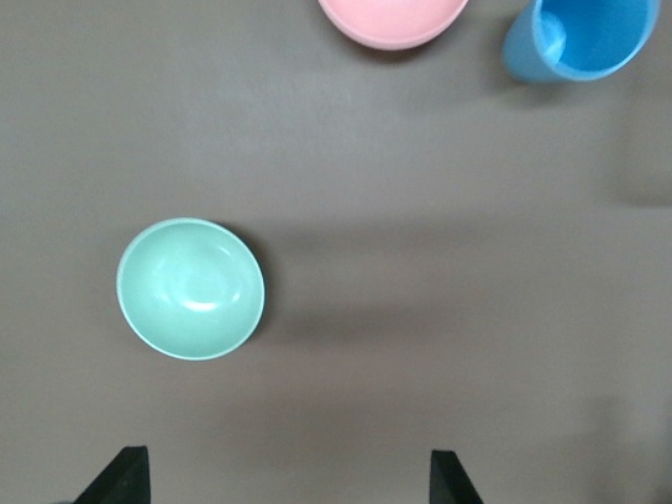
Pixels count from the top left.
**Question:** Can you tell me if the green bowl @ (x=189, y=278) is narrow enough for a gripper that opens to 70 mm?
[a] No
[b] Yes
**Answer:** [a] No

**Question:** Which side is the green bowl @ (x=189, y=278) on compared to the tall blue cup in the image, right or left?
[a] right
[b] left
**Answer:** [b] left

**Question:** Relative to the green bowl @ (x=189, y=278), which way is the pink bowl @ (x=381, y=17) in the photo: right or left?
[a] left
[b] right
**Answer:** [b] right

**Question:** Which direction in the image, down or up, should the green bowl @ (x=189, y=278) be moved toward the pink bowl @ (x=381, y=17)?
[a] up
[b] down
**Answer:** [a] up

